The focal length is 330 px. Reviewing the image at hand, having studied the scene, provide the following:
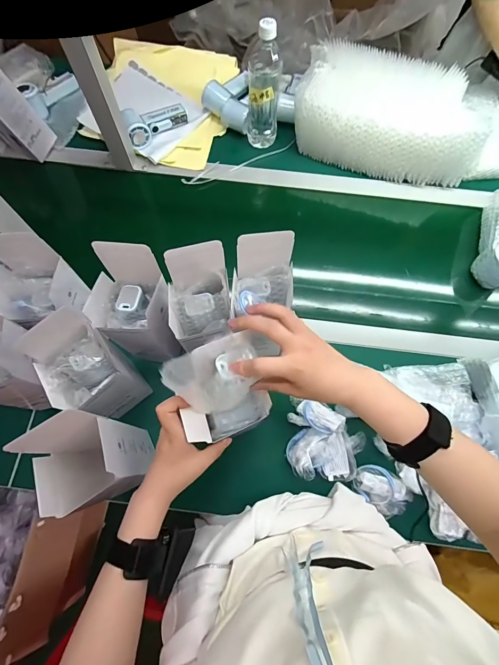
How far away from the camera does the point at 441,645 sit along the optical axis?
0.190 metres

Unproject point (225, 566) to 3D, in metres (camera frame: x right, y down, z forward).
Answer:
(-0.027, 0.263, 0.370)

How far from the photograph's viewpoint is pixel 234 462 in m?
0.533

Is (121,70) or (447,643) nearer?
(447,643)

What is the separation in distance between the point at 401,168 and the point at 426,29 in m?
1.161

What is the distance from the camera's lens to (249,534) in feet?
1.293

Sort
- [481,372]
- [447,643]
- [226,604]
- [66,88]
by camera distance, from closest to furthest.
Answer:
[447,643], [226,604], [481,372], [66,88]

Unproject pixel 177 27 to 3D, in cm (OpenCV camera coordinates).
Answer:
(-30.0, -126.8, 136.7)

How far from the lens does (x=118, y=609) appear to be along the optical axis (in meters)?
0.309

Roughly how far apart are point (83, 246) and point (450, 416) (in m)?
0.982

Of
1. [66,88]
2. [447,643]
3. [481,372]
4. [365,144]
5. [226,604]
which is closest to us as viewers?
[447,643]

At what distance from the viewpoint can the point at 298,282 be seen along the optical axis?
46.98 inches

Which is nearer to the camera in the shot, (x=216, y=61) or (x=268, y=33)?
(x=268, y=33)

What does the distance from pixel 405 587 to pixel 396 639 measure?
53mm

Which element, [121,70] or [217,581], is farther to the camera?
[121,70]

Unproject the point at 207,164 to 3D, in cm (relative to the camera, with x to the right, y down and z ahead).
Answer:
(-9.2, -37.1, 72.5)

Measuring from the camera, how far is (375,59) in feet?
2.246

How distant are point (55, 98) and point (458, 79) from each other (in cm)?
88.2

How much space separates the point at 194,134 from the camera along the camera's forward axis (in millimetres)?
752

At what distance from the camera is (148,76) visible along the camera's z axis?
2.570 feet

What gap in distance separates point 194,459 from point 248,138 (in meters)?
0.709

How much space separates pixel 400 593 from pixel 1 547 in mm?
986

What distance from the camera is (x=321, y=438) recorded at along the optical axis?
1.699ft
